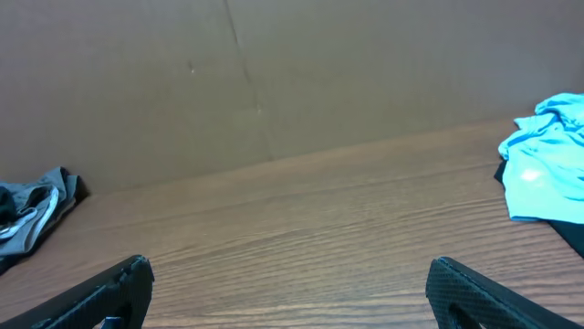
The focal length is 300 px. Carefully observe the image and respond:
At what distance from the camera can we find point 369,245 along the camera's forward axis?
35.6 centimetres

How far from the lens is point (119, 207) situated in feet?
2.05

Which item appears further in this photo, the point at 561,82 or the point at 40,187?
the point at 40,187

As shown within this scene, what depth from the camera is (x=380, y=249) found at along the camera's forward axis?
1.135 feet

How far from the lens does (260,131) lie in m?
0.62

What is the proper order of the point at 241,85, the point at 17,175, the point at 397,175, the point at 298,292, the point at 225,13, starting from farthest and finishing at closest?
the point at 17,175 > the point at 241,85 > the point at 225,13 > the point at 397,175 > the point at 298,292

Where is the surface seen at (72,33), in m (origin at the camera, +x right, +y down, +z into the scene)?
(-0.406, -0.243, 0.548)

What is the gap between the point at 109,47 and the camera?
557mm

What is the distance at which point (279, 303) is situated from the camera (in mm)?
312

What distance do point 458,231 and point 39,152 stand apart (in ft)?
2.76

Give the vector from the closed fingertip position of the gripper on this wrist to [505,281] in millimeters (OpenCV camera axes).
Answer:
(201, 74, 178)

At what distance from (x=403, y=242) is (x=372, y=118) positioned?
12.32 inches

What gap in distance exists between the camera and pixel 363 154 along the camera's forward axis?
0.57 m

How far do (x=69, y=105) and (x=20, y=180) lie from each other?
26.9cm

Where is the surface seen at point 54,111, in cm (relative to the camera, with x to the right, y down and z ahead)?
(-49.9, -11.1, 62.1)

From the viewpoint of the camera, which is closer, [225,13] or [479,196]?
[479,196]

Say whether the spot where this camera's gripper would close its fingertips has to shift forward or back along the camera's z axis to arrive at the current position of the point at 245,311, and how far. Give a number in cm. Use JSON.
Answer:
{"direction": "forward", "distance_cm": 21.9}

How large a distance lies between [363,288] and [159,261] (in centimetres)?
29.2

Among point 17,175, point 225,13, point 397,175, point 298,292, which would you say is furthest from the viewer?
point 17,175

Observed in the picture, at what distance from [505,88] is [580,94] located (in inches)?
5.52

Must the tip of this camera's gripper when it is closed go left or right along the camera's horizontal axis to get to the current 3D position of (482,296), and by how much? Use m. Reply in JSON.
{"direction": "right", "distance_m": 0.046}

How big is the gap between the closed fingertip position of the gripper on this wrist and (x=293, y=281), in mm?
260

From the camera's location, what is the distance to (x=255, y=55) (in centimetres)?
55.4

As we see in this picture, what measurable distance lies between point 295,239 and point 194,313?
0.15 m

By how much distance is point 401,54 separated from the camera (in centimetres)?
54.1

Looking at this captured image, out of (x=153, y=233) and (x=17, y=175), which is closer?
(x=153, y=233)

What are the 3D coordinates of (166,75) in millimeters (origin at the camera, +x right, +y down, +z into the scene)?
(-241, -172, 577)
